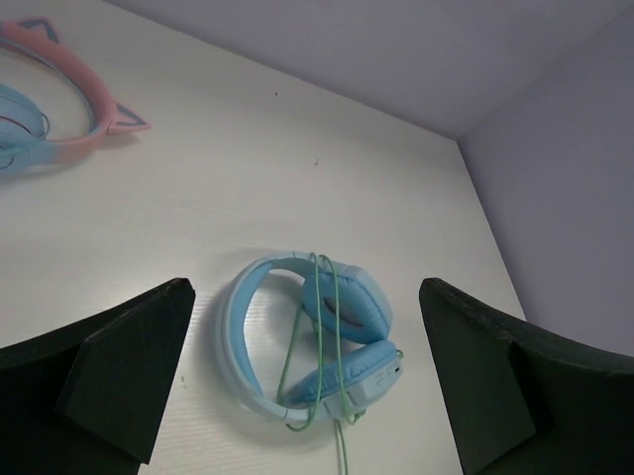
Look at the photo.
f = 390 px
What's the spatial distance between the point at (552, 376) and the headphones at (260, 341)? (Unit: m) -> 0.389 meters
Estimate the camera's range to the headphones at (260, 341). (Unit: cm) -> 43.0 centimeters
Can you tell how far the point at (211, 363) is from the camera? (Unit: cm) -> 39.0 centimeters
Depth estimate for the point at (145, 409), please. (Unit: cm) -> 11.2 centimeters
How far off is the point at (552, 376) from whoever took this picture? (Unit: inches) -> 2.6 inches
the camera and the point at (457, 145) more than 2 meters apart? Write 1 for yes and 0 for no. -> 0
